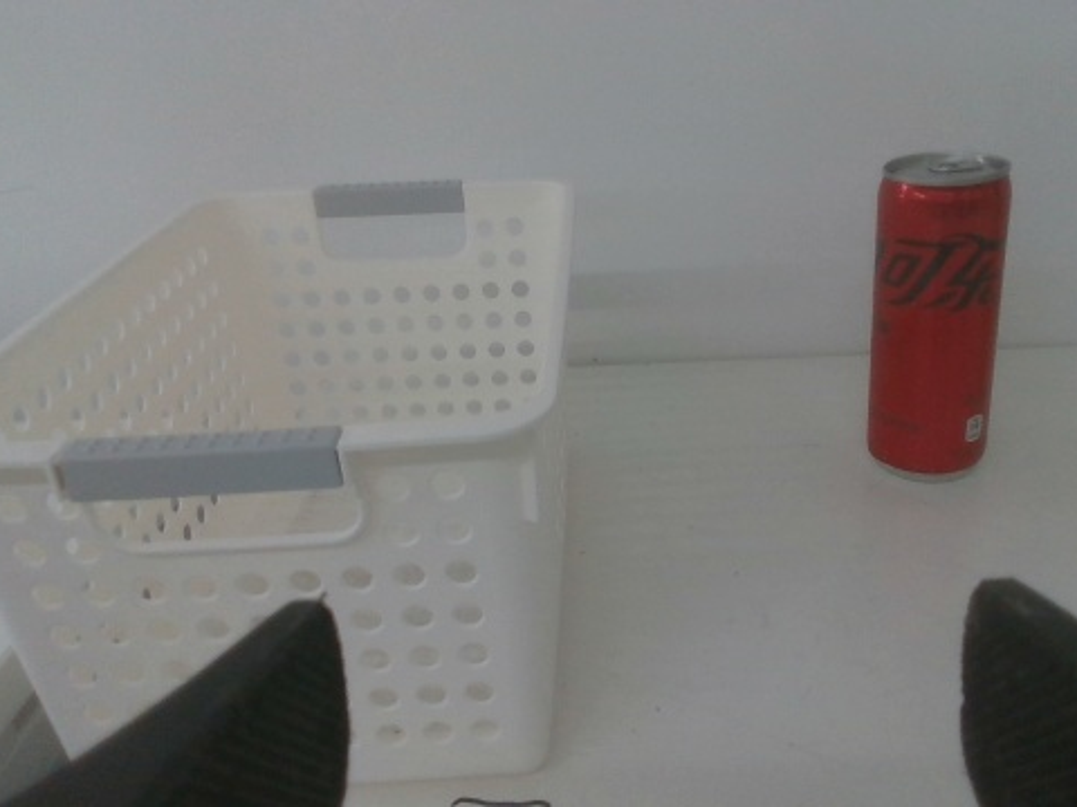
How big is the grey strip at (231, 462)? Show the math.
Real span ≈ 7.0 cm
Opposite edges: (57, 472), (337, 457)
Span in pixels = √((337 - 57)² + (472 - 457)²) = 280 px
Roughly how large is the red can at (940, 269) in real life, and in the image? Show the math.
Real span ≈ 15.3 cm
Opposite edges: (929, 479), (946, 156)
Span in pixels = √((946 - 929)² + (479 - 156)²) = 323 px
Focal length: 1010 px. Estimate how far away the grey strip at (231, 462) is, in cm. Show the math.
Distance from the camera = focal length × real span / span in pixels = 1010 × 7.0 / 280 = 25.2 cm
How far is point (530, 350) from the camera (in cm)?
52.9
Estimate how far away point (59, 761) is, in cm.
38.4
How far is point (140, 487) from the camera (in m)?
0.262
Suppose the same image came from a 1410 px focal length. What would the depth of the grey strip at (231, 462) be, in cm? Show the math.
Distance from the camera = focal length × real span / span in pixels = 1410 × 7.0 / 280 = 35.2 cm
